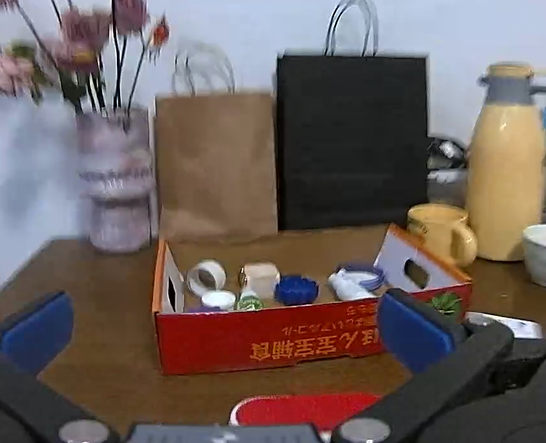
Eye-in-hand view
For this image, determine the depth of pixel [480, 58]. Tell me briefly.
Roughly 873 mm.
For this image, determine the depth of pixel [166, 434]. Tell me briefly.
Roughly 61 mm.
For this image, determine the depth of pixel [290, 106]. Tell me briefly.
Roughly 759 mm.
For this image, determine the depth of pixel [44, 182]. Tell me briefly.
Roughly 854 mm.
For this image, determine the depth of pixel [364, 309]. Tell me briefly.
Roughly 462 mm.
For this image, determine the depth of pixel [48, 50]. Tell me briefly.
Roughly 682 mm.
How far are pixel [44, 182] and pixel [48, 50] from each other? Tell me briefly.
Just about 279 mm.
